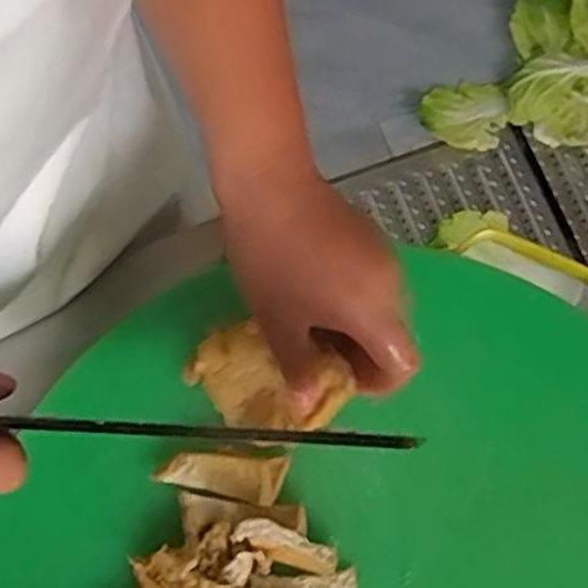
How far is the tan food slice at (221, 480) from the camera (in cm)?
41.0
